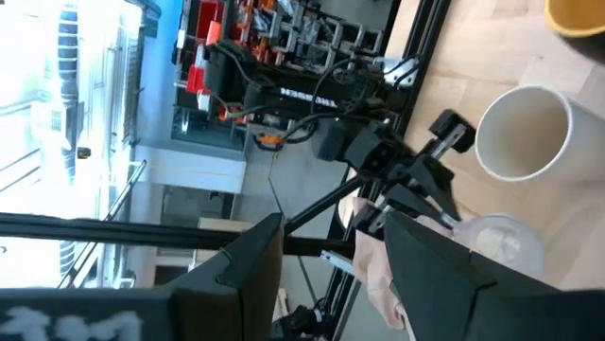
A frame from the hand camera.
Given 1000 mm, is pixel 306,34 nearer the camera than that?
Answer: no
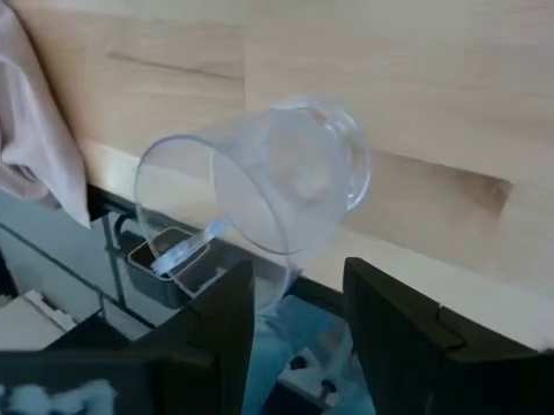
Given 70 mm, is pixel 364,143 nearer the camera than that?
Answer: no
